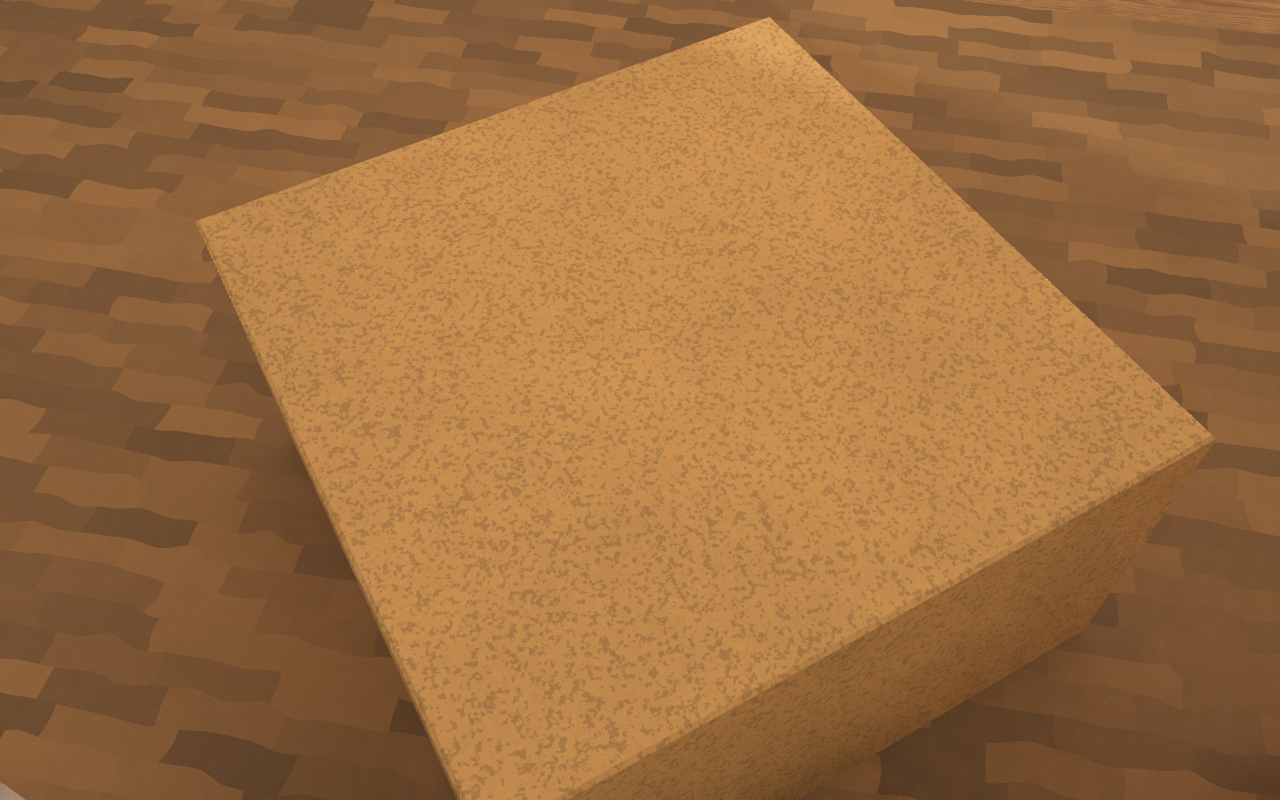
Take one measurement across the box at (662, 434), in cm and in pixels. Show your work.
Physical size ≈ 14.2 cm
Edges: (355, 575), (1032, 266)
Size in pixels = √((1032 − 355)² + (575 − 266)²) = 744 px
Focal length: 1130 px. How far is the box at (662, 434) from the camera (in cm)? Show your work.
Depth = focal length × physical size / size in pixels = 1130 × 14.2 / 744 = 21.6 cm
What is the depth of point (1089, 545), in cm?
21.1
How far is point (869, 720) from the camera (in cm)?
22.2
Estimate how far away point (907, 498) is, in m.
0.19
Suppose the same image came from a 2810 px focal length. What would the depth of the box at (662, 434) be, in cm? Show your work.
Depth = focal length × physical size / size in pixels = 2810 × 14.2 / 744 = 53.6 cm
